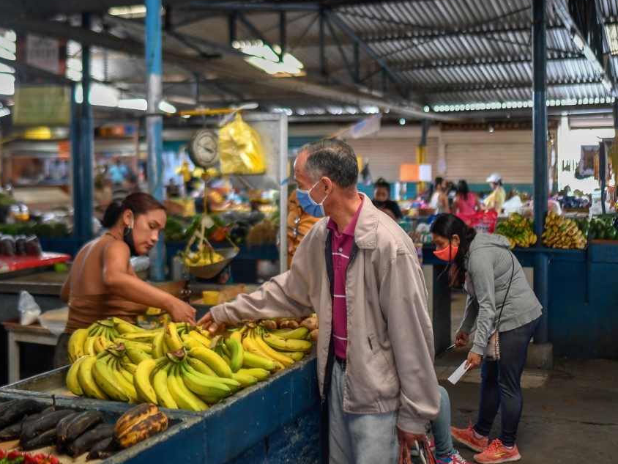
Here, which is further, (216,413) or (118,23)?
(118,23)

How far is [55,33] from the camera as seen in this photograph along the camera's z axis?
7.59 meters

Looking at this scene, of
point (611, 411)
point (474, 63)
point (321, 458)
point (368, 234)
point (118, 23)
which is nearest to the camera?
point (368, 234)

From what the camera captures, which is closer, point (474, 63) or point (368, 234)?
point (368, 234)

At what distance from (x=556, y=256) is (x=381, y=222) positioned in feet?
17.2

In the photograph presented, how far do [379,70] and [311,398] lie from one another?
13.9m

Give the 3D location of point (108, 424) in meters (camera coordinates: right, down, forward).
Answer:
(-0.73, 0.69, 2.61)

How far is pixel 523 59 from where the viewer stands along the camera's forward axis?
1557cm

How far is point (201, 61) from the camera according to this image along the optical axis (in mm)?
8677

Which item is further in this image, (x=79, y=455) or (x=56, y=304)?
(x=56, y=304)

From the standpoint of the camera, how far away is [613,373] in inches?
275

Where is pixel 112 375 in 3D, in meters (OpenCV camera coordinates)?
(-0.78, 0.57, 2.87)

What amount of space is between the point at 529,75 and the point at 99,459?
53.3 feet

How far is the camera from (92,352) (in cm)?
326

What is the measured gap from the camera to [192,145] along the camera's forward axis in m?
5.18

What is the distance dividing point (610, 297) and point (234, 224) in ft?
14.2

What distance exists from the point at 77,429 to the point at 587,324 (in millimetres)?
6251

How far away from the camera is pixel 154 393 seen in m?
2.74

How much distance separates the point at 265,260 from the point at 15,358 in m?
3.63

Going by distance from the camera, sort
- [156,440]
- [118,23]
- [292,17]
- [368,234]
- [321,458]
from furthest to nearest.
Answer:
[292,17], [118,23], [321,458], [368,234], [156,440]

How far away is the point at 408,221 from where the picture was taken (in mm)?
6819

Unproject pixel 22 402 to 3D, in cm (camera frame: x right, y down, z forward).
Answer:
(-106, 63, 269)

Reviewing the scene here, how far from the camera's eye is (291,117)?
23.0m
